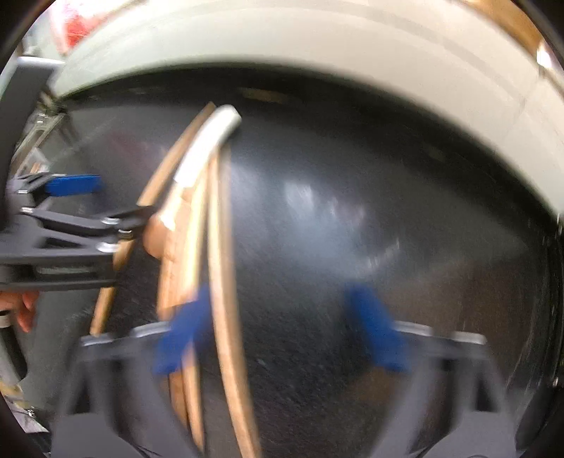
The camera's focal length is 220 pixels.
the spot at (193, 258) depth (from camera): 12 cm.
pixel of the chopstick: (222, 268)
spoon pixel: (208, 152)
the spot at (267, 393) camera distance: 9 cm.
